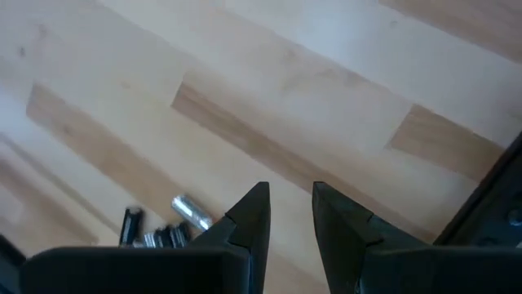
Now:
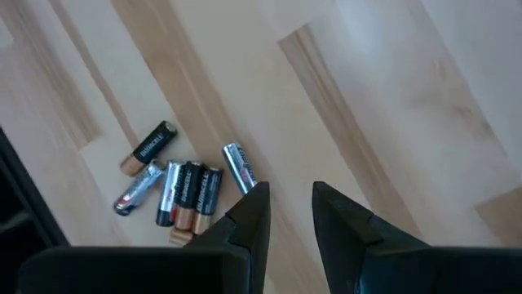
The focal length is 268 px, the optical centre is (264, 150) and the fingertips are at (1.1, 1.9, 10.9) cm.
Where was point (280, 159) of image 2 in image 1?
[219, 189]
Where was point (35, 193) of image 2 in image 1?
out of view
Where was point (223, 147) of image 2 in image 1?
[172, 202]
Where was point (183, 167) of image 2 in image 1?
[155, 234]
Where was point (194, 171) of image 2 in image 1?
[163, 234]
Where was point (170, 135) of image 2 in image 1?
[136, 217]
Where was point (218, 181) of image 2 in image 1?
[183, 232]
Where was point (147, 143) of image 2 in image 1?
[124, 230]
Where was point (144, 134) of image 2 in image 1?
[121, 223]
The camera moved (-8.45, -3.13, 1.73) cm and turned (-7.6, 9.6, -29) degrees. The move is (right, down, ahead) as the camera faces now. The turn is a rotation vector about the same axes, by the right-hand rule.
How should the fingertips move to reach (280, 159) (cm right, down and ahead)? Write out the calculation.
Match in image 1: (219, 189)
Lens distortion: small
With the camera's turn undone = (219, 189) rotated by (7.6, -9.6, 29) degrees = (168, 116)
Shift in x = 168 - 280 = -112 px
Pixels from centre = 168 - 264 = -96 px
Depth = (focal length * move right - pixels from centre * move ahead) / shift = (268 * (-8.45) - (-96) * 1.73) / (-112) = (-2264.6 - (-166.08)) / (-112) = -2098.52 / (-112) = 18.7 cm
Right of the camera = (x - centre x) * depth / focal length = (280 - 264) * 18.7 / 268 = 1.1 cm
Down from the camera = (y - centre y) * depth / focal length = (159 - 150) * 18.7 / 268 = 0.6 cm
Offset = (right, down, depth) - fingertips = (1.1, 0.6, 18.7) - (1.1, 1.9, 10.9) = (0.0, -1.3, 7.8) cm
Between the fingers? no
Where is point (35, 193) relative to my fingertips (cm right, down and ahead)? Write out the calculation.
Match in image 1: out of view, so can't triangulate
Depth ~ 22.3 cm
Right of the camera ~ -19.4 cm
Down from the camera ~ 3.7 cm
Offset = (right, down, depth) - fingertips = (-19.4, 3.7, 22.3) - (1.1, 1.9, 10.9) = (-20.5, 1.8, 11.4) cm
Between the fingers? no
